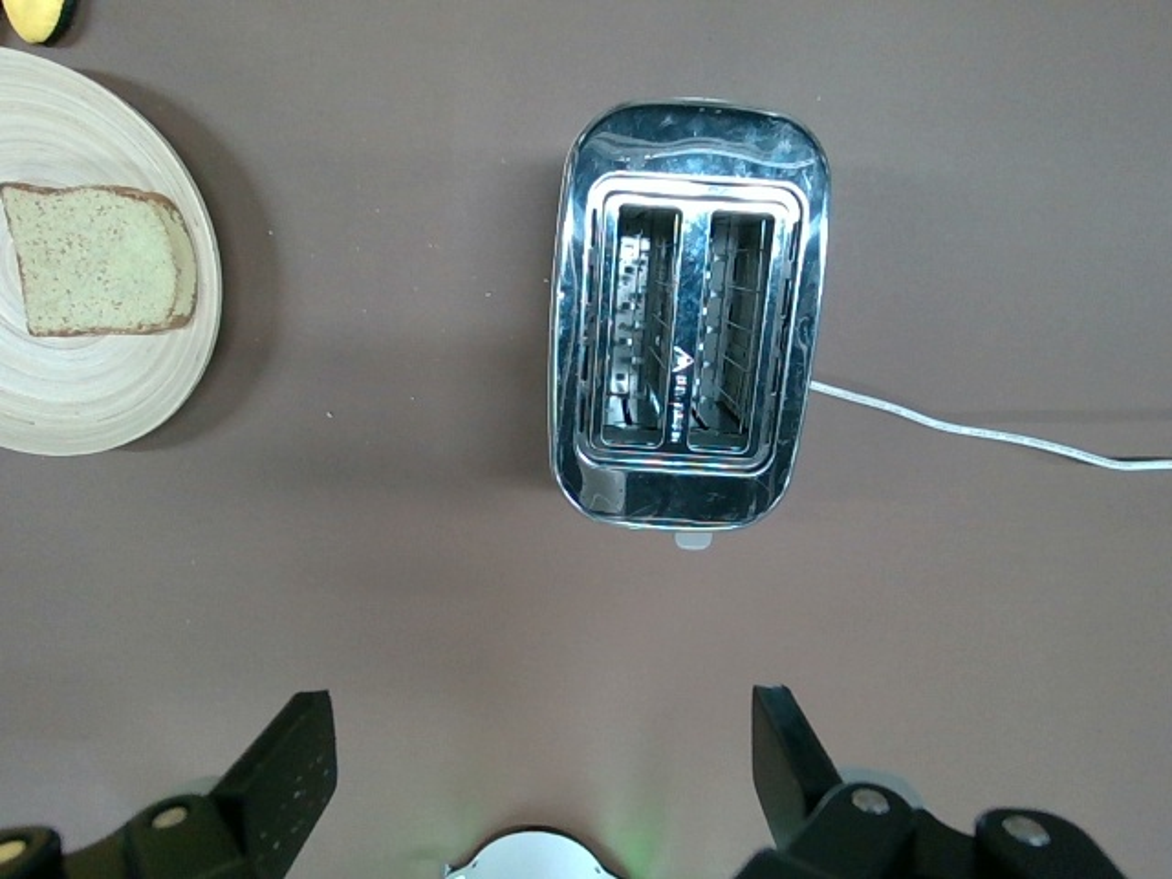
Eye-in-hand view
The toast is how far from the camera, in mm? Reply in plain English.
About 546 mm.
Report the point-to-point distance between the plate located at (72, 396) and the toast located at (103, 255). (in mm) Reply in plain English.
About 125 mm.
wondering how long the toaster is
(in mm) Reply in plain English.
Looks like 245 mm.
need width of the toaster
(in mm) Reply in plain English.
About 154 mm across.
